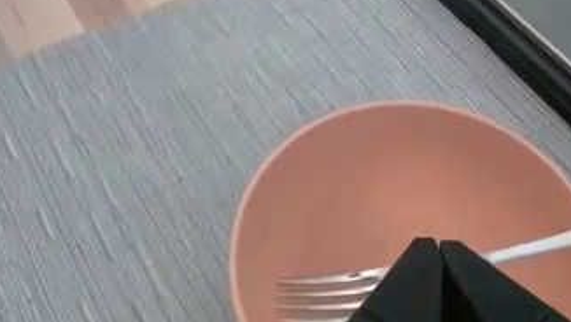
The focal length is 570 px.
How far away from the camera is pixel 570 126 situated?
350 millimetres

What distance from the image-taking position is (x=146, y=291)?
290mm

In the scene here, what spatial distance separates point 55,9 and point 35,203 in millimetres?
152

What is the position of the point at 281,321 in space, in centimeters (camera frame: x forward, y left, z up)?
(24.6, 0.1, -6.8)

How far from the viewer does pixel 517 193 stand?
0.835 feet

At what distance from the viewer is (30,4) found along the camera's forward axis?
40.8cm

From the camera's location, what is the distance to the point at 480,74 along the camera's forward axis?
0.373 meters

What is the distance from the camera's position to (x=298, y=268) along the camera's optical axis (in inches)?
10.56

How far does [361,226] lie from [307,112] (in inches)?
3.73

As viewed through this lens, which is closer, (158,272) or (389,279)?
(389,279)

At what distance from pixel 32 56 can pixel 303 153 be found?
0.707 feet

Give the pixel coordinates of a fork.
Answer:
(524, 251)

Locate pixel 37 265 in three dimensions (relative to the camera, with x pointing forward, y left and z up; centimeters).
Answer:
(29.9, 11.8, -5.1)

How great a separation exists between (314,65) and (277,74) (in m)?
0.025

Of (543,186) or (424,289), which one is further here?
(543,186)

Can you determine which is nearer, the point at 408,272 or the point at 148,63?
the point at 408,272

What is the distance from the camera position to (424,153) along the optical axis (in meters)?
0.273

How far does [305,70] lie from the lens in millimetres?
374
